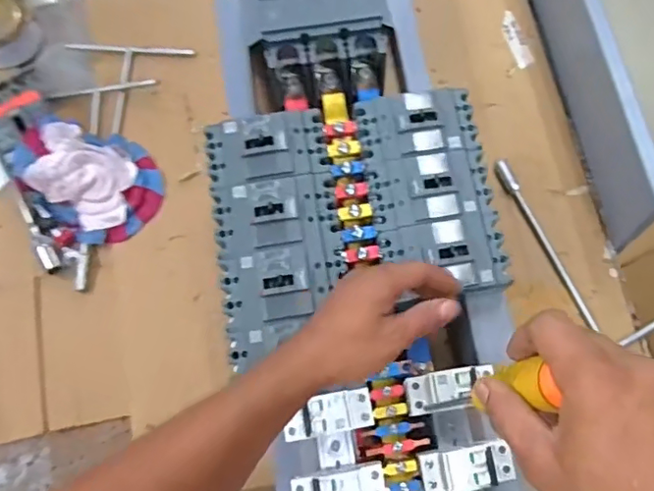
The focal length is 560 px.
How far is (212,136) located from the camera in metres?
0.62

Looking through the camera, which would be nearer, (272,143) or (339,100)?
(272,143)

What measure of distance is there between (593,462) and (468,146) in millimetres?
414

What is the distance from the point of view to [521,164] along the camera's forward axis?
2.474 feet

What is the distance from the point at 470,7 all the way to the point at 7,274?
74.3cm

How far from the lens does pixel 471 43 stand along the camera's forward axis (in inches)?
32.62

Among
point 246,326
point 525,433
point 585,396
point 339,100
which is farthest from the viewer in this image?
point 339,100

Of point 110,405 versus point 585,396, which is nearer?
point 585,396

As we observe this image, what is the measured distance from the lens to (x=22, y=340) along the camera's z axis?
735 mm

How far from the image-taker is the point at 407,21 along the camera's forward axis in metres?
0.84

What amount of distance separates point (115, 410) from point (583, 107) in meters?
0.72

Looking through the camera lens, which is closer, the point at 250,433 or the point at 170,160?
the point at 250,433

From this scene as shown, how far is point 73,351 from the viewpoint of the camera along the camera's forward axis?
0.73 meters

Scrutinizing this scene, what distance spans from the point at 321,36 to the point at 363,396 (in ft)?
1.33

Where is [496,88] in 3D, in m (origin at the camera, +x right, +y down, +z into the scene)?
(0.244, -0.222, 0.796)

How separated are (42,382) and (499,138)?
674 mm

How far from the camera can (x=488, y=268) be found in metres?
0.55

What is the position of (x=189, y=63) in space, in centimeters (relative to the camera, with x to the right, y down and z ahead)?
(-19.1, -25.5, 82.9)

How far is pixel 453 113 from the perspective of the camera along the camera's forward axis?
0.61 meters

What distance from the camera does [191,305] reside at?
0.74 meters

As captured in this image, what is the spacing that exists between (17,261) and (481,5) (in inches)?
28.98

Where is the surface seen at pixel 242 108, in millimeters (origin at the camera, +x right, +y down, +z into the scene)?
(-116, -191, 817)

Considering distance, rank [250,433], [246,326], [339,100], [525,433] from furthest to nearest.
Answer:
[339,100], [246,326], [250,433], [525,433]
